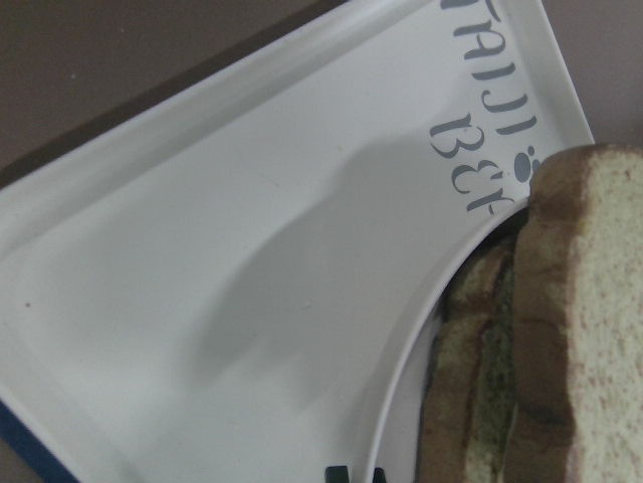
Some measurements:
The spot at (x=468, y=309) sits 5.9 inches from the camera.
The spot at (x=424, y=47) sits 8.1 inches from the camera.
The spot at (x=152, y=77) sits 6.1 inches from the camera.
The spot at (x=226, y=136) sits 6.6 inches from the camera.
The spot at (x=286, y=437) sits 7.1 inches from the camera.
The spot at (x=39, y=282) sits 5.5 inches from the camera.
